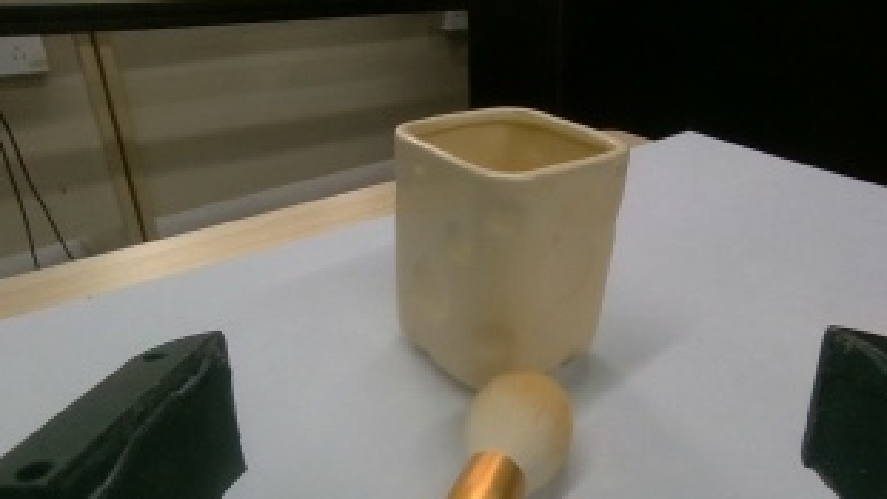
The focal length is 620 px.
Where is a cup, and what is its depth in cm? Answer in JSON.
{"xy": [511, 178], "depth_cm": 22.5}
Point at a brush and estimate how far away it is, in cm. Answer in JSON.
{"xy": [520, 417], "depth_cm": 22.6}
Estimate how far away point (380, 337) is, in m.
0.324
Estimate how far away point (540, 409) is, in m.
0.229
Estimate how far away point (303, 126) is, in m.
1.589
